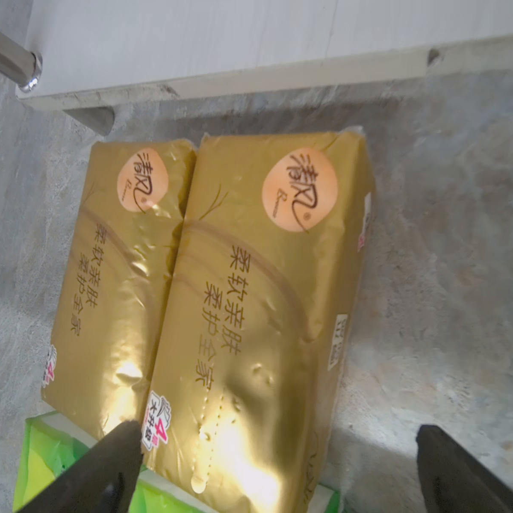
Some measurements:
If this photo were cut into a left photo and a right photo, which one, left or right, would the stowed gold pack located at (137, 182) mostly fit into?
left
Sweeping left in the camera image, does the gripper travel away from or toward the stowed gold pack located at (137, 182)?
toward
